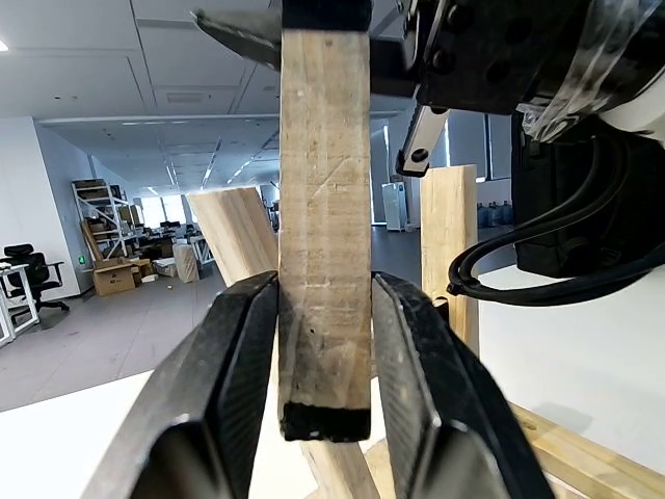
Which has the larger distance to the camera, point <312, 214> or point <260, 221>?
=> point <260, 221>
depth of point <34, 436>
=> 36 cm
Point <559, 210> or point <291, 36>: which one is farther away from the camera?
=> point <559, 210>
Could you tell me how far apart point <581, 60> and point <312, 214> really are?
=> 10 cm
